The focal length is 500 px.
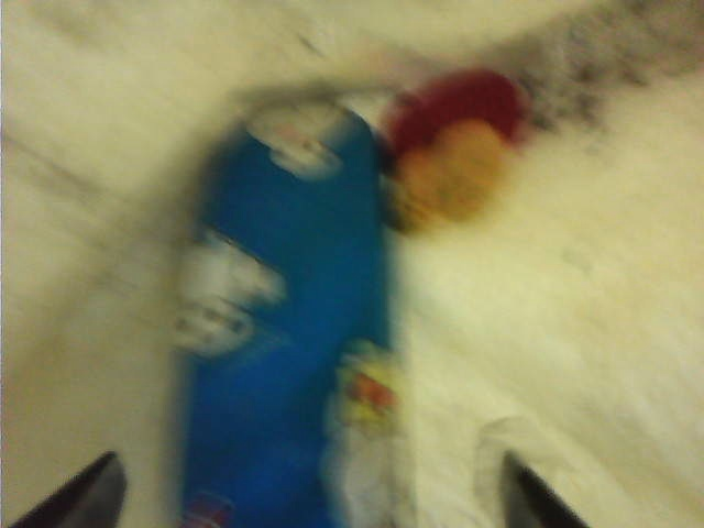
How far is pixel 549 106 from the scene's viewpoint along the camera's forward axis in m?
0.249

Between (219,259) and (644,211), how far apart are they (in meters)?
0.212

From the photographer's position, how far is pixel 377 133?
0.207 metres

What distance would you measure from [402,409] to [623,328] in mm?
119

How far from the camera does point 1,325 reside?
145 mm

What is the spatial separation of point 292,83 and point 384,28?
0.055m

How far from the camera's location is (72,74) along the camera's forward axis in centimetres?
16.8

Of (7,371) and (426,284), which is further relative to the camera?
(426,284)

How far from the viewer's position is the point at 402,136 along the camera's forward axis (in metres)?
0.212

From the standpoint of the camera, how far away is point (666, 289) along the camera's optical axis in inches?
9.76

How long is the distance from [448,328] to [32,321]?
141mm

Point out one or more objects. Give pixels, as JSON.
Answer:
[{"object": "blue glasses case", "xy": [287, 351]}]

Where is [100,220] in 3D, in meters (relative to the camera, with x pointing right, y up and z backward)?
(-0.082, 0.013, -0.161)

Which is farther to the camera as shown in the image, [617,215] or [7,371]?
[617,215]

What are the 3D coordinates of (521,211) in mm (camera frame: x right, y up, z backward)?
(74, 23, -227)

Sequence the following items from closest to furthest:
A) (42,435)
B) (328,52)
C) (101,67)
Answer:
(42,435) < (101,67) < (328,52)

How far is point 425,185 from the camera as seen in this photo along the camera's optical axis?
211mm

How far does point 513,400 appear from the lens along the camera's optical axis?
0.663 feet
